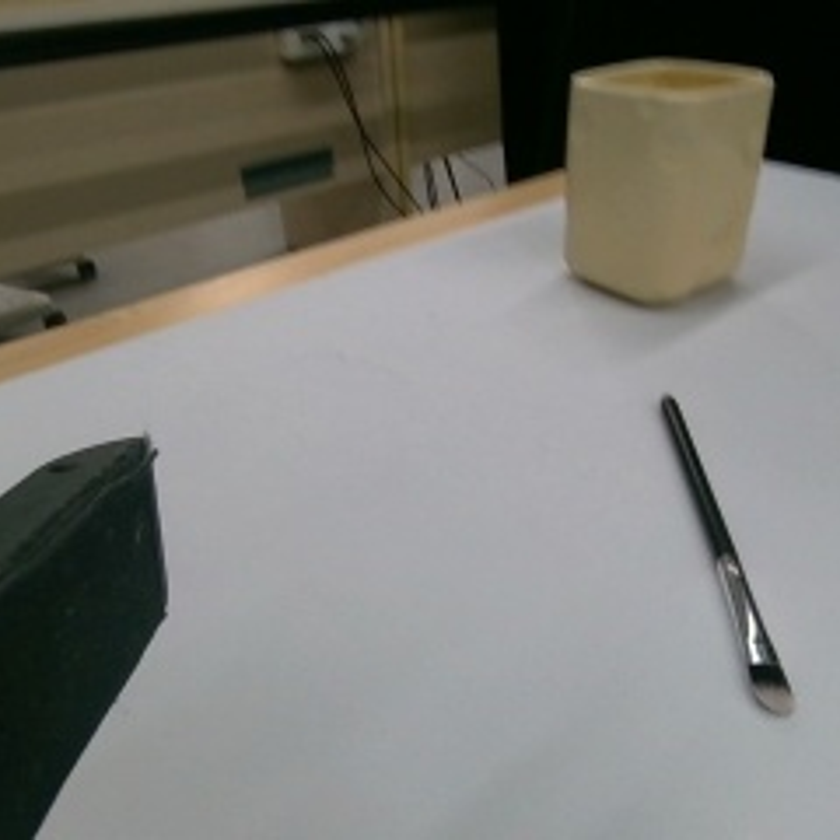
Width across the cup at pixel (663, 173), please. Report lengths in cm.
9.6cm
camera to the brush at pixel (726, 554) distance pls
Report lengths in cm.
24.8cm
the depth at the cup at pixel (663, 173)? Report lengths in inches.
14.4in
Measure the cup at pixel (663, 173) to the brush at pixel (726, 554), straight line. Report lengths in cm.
20.2cm
